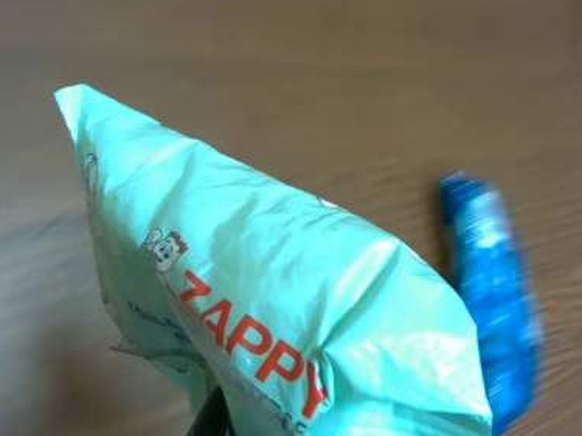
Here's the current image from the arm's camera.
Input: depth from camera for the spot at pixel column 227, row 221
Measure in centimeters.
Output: Approx. 9.1 cm
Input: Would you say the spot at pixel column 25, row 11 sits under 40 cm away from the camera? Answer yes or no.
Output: Yes
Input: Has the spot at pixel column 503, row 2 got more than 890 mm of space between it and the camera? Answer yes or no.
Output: No
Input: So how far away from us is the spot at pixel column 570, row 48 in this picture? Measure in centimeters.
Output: Approx. 65.6 cm
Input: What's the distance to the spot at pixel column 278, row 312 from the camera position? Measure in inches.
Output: Approx. 3.2 in
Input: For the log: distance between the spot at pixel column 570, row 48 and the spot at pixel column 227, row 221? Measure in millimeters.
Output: Approx. 704 mm
